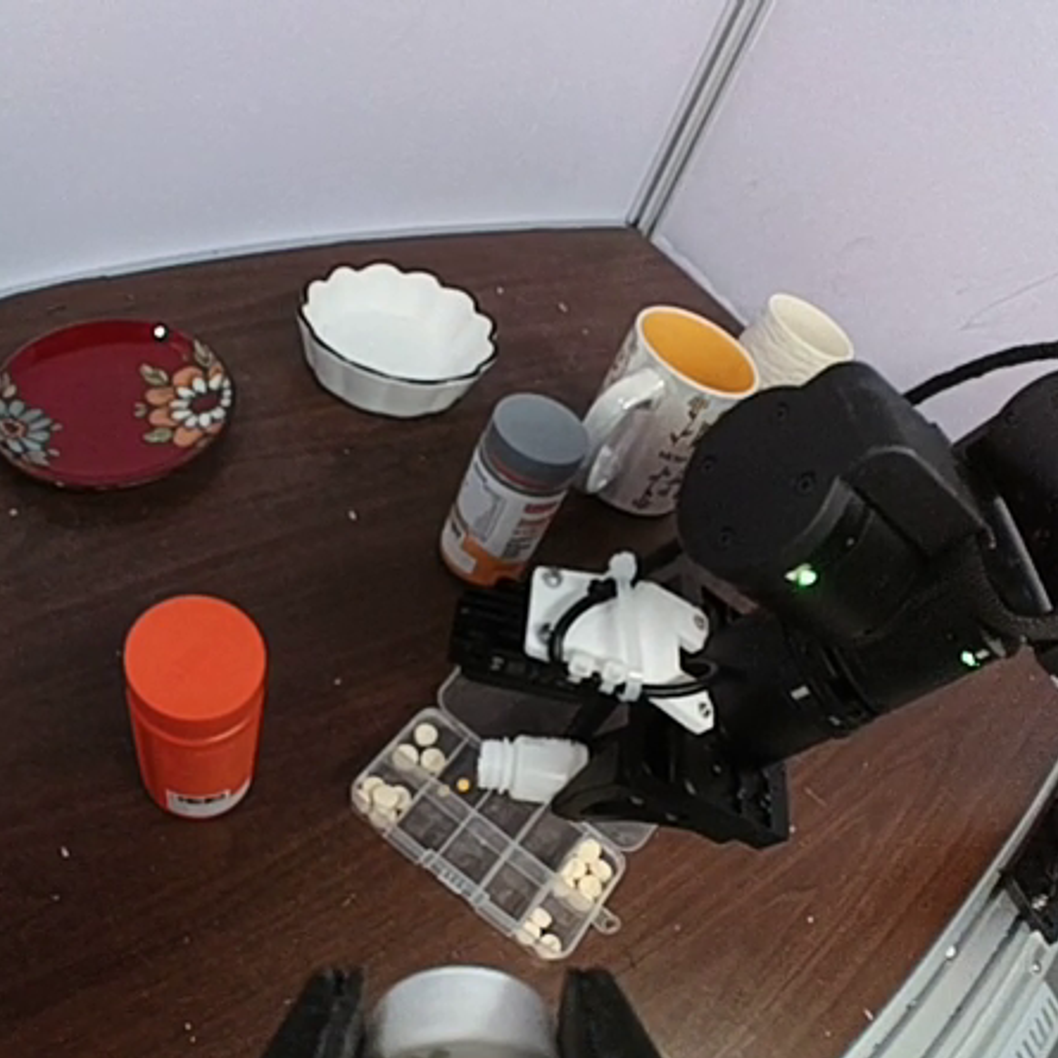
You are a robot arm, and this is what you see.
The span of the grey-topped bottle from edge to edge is 2.0 in.
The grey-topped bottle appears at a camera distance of 15.8 in.
